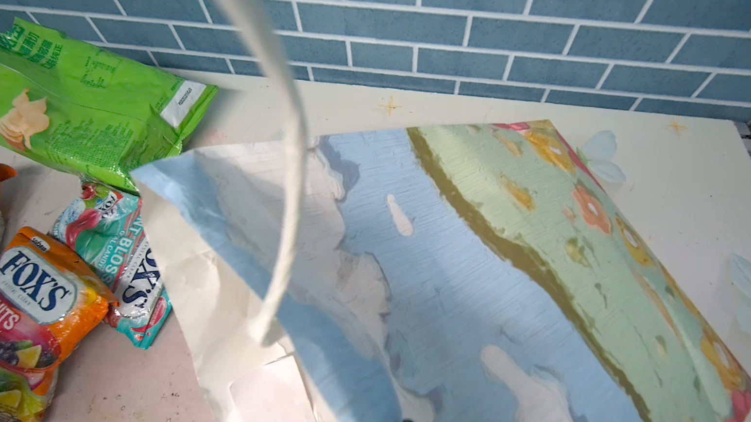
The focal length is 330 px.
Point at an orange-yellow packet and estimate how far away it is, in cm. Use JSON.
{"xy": [42, 302], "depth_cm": 26.3}
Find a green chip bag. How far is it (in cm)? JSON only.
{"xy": [98, 114], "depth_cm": 33.6}
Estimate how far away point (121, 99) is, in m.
0.343
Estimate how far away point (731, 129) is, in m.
0.440
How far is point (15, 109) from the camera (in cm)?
31.0
